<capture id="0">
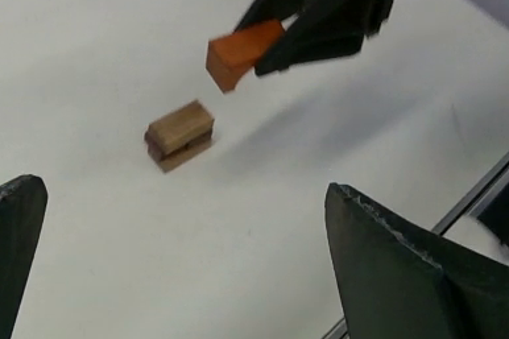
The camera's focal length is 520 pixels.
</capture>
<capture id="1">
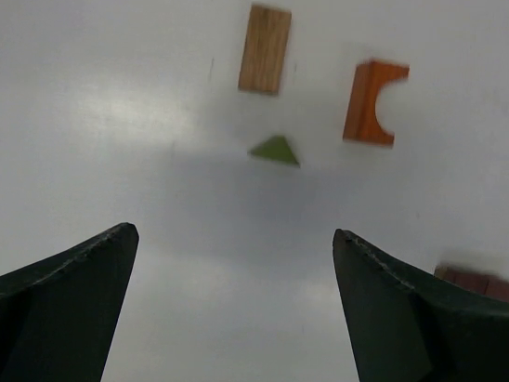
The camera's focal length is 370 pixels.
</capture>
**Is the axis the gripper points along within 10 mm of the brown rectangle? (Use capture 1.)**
No

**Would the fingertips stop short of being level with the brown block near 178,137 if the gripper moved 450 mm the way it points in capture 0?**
No

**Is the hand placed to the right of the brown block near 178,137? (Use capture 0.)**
Yes

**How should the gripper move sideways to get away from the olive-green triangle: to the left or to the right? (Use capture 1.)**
Left

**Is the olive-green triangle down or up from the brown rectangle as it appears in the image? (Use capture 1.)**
Down

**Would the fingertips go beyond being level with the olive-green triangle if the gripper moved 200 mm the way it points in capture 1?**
Yes

